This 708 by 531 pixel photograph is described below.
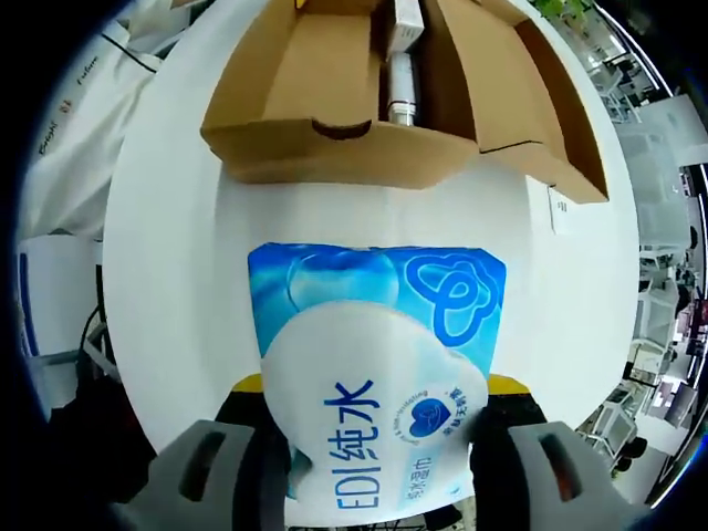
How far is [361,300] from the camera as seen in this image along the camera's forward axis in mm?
66

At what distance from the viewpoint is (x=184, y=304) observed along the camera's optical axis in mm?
157

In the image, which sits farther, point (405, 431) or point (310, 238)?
point (310, 238)

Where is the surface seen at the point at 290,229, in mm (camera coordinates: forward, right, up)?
(176, -65, 32)

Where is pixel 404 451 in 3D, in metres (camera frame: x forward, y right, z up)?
(0.062, 0.011, -0.063)

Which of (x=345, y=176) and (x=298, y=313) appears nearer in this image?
(x=298, y=313)

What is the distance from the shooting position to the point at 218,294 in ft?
0.540

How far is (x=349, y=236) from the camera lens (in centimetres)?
18.5

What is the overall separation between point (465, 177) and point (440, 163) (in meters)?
0.090

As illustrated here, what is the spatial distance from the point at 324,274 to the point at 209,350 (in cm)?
17.6

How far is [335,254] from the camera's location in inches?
2.89

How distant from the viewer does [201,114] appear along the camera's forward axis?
0.150 meters

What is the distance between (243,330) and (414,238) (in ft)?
0.539

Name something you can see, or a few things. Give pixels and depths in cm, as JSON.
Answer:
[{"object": "box", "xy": [331, 154], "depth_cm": 12.4}, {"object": "small white label", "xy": [556, 209], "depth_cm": 23.5}, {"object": "bottle", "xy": [401, 90], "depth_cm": 15.6}]

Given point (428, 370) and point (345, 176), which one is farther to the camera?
point (345, 176)

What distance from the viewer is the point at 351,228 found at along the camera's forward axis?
0.606 ft

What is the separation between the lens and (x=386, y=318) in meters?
0.064

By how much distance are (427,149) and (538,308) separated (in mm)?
234
